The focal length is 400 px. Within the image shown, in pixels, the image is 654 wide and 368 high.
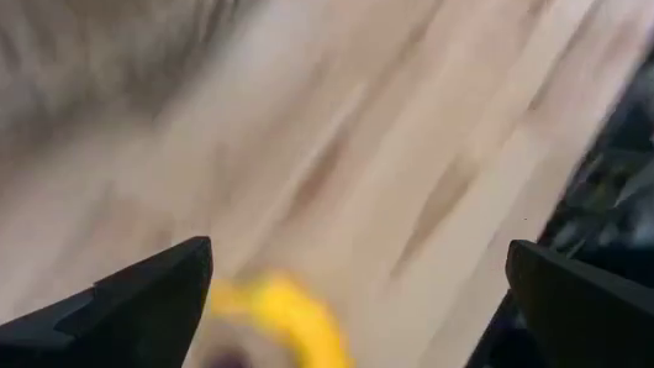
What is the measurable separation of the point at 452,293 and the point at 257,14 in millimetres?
276

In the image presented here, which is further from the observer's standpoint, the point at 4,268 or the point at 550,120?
the point at 550,120

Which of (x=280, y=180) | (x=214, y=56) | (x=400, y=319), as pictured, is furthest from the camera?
(x=400, y=319)

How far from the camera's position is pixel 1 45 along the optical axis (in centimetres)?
19.7

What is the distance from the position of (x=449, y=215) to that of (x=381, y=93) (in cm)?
12.3

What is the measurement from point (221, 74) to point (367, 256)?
16.9cm

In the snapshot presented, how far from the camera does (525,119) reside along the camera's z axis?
37.9cm

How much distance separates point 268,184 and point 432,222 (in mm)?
149

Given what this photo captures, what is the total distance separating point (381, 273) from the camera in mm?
318

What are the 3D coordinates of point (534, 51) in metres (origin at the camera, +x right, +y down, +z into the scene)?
(0.199, -0.127, 0.379)

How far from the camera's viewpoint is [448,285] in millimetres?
351

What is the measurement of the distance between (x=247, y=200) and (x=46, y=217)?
11.1 cm

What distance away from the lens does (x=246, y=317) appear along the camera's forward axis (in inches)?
10.63

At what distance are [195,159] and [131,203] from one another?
0.045m

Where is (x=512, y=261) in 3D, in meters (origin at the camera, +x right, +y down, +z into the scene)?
(0.049, 0.020, 0.105)

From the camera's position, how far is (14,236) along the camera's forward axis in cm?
21.0

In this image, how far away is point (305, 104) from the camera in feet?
0.917

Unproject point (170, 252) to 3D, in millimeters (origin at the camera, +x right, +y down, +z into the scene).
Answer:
(-37, 16, 94)

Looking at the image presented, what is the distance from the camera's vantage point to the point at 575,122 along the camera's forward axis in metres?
0.414

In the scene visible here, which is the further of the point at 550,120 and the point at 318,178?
the point at 550,120

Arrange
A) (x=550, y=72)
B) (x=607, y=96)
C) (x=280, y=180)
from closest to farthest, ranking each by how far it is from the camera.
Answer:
(x=280, y=180) < (x=550, y=72) < (x=607, y=96)

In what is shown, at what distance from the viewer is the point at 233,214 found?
0.861 feet

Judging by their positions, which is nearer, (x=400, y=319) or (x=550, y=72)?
(x=400, y=319)
